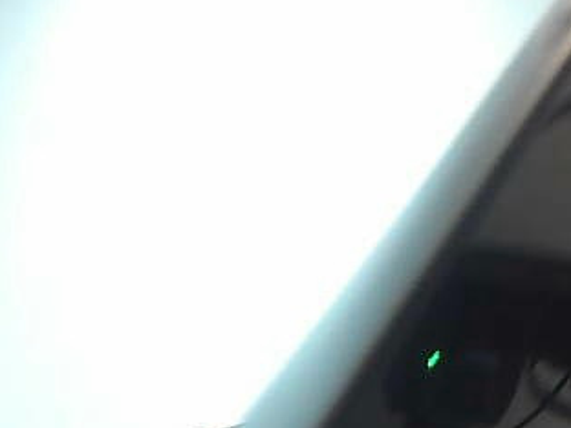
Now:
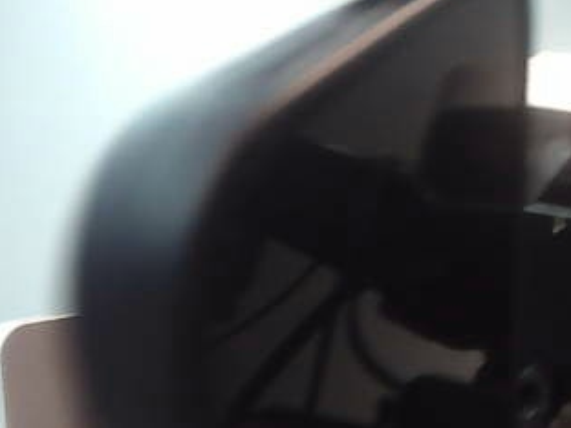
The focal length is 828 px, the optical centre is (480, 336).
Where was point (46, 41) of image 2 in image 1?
[93, 191]
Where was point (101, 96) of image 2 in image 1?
[145, 237]
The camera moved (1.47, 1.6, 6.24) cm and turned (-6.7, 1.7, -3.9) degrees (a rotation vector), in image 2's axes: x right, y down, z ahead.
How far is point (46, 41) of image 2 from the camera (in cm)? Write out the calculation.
In image 1: (93, 191)
Lens distortion: small
With the camera's turn undone = (93, 191) rotated by (6.7, -1.7, 3.9) degrees = (65, 57)
Shift in x = 65 - 46 = 19 px
Pixels from centre = 65 - 480 = -415 px
Depth = (focal length × move right - pixels from centre × move ahead) / shift = (828 × 1.47 - (-415) × 6.24) / 19 = (1217.16 - (-2589.6)) / 19 = 3806.76 / 19 = 200.4 cm
